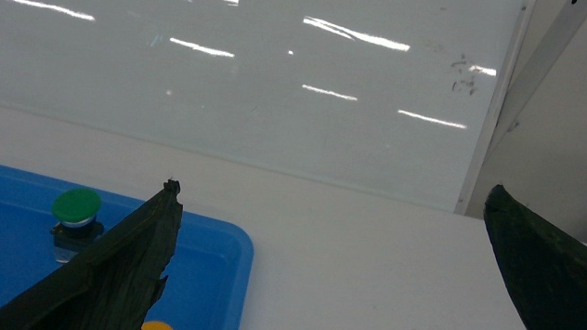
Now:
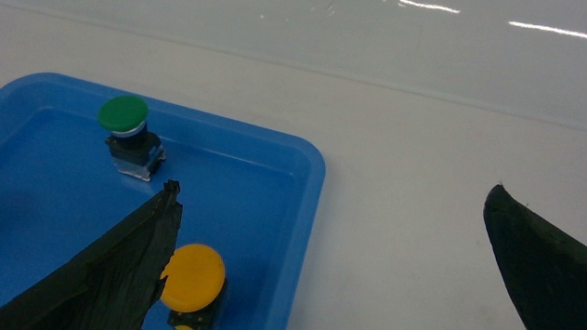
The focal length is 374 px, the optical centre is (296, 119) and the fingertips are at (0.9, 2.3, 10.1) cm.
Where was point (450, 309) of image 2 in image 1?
out of view
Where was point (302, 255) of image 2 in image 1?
[237, 329]
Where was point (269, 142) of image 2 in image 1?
[205, 228]
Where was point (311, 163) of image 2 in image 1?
[242, 246]
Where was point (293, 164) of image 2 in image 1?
[225, 247]
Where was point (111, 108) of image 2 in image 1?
[67, 200]
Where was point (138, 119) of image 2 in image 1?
[93, 210]
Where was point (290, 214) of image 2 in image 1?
[223, 293]
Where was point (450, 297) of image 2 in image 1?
out of view
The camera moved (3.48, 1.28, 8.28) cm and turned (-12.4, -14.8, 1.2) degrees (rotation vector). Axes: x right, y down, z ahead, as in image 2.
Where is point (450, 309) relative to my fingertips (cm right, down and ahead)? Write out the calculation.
In image 1: out of view, so can't triangulate
Depth by eye: about 28.9 cm
Right of the camera = (x - centre x) * depth / focal length = (450 - 296) * 28.9 / 374 = 11.9 cm
Down from the camera = (y - centre y) * depth / focal length = (309 - 119) * 28.9 / 374 = 14.7 cm
From the fingertips = (right, down, depth) - fingertips = (11.9, 14.7, 28.9) - (0.9, 2.3, 10.1) = (11.0, 12.4, 18.8) cm
Is that point where the fingertips would close? no
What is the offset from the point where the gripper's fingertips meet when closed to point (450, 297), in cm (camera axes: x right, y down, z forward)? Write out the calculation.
In image 1: out of view, so can't triangulate
Depth by eye: about 29.5 cm
Right of the camera = (x - centre x) * depth / focal length = (450 - 296) * 29.5 / 374 = 12.1 cm
Down from the camera = (y - centre y) * depth / focal length = (297 - 119) * 29.5 / 374 = 14.0 cm
From the fingertips = (right, down, depth) - fingertips = (12.1, 14.0, 29.5) - (0.9, 2.3, 10.1) = (11.2, 11.7, 19.4) cm
Is that point where the fingertips would close? no
